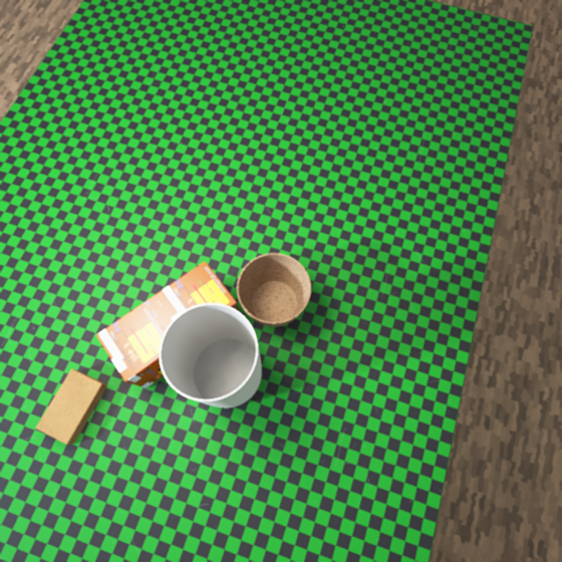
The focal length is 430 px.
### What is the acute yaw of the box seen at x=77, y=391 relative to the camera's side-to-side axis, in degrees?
about 66 degrees

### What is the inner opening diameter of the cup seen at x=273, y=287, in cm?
about 9.0 centimeters

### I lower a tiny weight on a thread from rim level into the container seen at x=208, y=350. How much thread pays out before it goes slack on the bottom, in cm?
about 16.3 centimeters

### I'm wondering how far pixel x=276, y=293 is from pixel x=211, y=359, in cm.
about 12.9 centimeters

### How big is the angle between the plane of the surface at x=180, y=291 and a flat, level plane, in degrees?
about 0 degrees

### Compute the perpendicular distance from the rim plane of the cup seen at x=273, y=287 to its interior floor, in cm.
about 6.8 centimeters

